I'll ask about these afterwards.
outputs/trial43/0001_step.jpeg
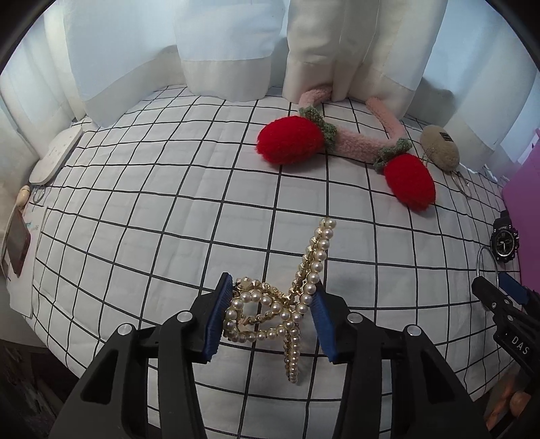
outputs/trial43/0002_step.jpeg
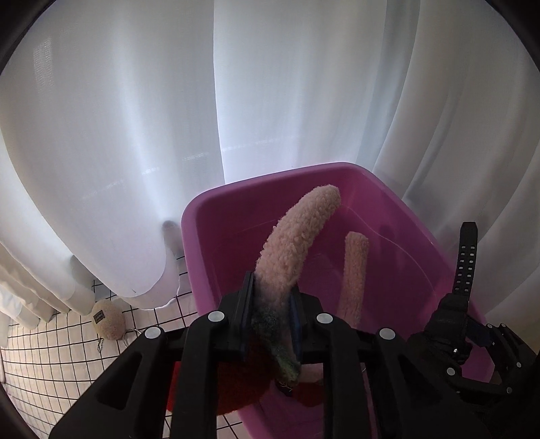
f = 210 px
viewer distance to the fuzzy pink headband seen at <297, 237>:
11.5 cm
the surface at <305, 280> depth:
34.3 cm
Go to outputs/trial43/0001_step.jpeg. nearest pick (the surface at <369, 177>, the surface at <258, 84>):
the surface at <369, 177>
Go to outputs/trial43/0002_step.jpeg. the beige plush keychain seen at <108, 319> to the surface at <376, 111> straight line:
53.2 cm
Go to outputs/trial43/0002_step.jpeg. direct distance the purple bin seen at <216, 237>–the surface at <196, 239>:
5.9 cm
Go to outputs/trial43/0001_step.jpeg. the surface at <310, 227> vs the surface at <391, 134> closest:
the surface at <310, 227>
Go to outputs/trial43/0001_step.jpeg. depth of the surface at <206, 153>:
20.9 cm
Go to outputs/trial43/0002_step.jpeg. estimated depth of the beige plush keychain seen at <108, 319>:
23.9 cm
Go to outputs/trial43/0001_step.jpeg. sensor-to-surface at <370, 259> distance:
16.3 cm
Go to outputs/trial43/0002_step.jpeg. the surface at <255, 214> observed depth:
25.7 cm
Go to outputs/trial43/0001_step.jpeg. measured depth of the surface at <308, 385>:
11.9 cm
